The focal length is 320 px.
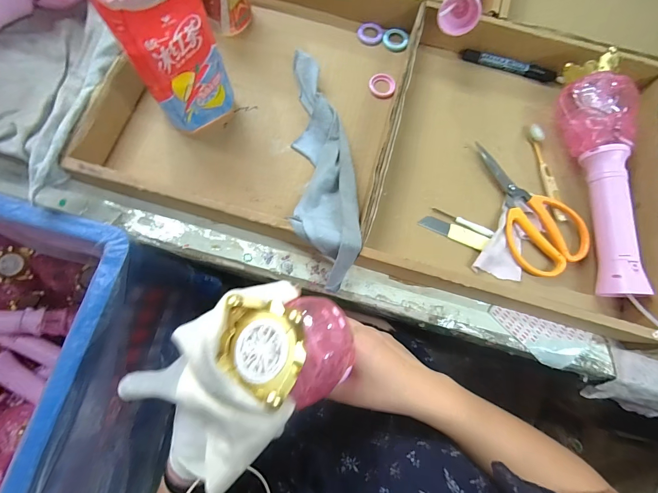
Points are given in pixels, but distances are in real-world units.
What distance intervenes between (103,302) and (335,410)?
284mm

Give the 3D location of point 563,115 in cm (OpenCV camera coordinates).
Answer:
(31.3, -17.5, 42.5)

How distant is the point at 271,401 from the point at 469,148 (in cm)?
40.9

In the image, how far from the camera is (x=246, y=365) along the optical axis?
0.20 meters

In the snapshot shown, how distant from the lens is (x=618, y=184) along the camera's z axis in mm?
387

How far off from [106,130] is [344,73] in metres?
0.32

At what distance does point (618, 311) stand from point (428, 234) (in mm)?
250

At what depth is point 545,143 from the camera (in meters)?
0.45

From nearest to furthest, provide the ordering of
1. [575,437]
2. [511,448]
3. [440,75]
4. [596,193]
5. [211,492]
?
[211,492] → [511,448] → [596,193] → [440,75] → [575,437]

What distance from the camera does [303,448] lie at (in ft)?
0.95

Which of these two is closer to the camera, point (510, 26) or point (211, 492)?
point (211, 492)

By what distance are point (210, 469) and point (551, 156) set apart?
1.743 feet

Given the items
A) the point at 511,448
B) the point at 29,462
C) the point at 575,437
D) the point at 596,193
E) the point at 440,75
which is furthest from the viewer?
the point at 575,437

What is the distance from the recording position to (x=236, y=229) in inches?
15.78

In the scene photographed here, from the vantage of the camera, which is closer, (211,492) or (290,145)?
(211,492)

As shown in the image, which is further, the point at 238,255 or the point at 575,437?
the point at 575,437

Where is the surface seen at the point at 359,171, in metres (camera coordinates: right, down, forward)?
(0.041, -0.099, 0.419)

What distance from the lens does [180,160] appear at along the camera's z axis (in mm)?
417

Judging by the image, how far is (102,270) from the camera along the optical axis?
1.163 feet

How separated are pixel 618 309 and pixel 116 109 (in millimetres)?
672

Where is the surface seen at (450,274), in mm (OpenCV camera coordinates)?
(131, 30, 342)

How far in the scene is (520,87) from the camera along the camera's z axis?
465 mm

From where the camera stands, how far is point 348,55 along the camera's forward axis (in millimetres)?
468
